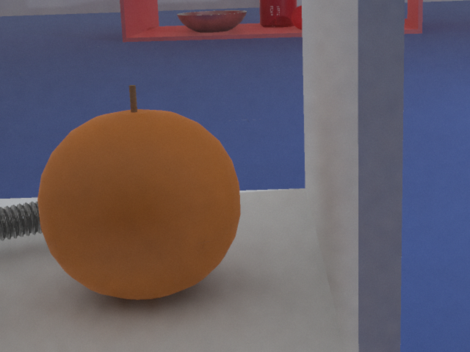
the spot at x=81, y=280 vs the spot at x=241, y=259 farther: spot at x=241, y=259
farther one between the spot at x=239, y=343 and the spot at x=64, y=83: spot at x=64, y=83
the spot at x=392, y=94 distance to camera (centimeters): 21
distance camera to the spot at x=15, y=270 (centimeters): 35
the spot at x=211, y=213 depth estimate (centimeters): 29
